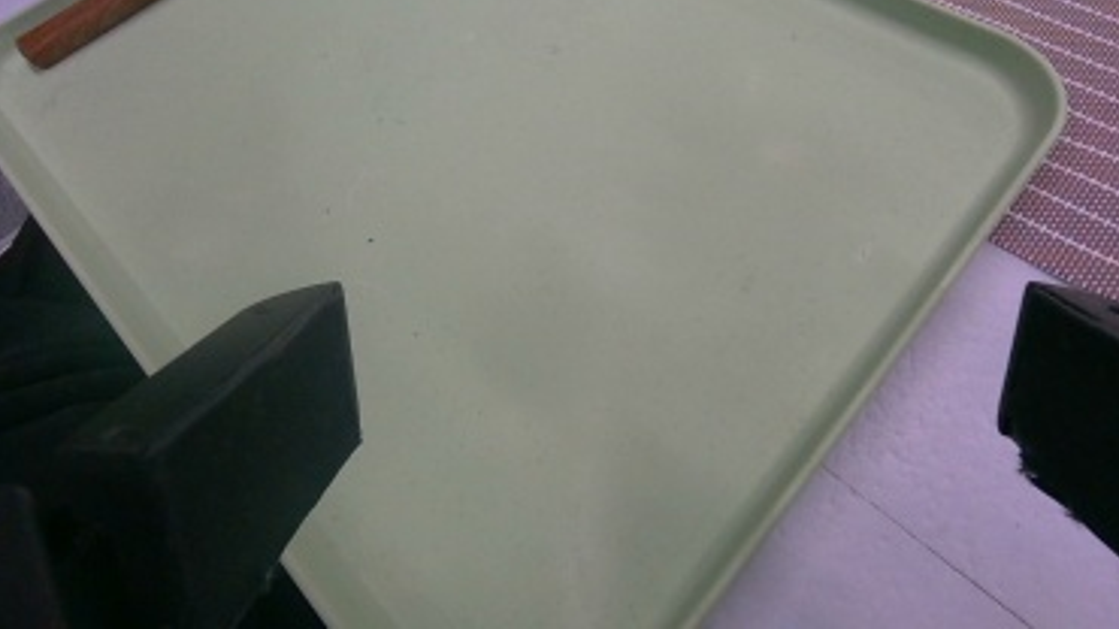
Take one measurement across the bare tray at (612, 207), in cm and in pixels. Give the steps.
True size ~ 28.5 cm
Edge pixels: (74, 266), (960, 266)
Size in the image = 960 - 74 = 886 px
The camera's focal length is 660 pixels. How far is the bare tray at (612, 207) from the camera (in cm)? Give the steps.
Depth = focal length * true size / size in the image = 660 * 28.5 / 886 = 21.2 cm
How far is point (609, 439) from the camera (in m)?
0.181
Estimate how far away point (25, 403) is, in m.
0.193
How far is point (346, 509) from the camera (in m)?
0.179
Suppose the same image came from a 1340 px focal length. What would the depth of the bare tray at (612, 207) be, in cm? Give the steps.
Depth = focal length * true size / size in the image = 1340 * 28.5 / 886 = 43.1 cm
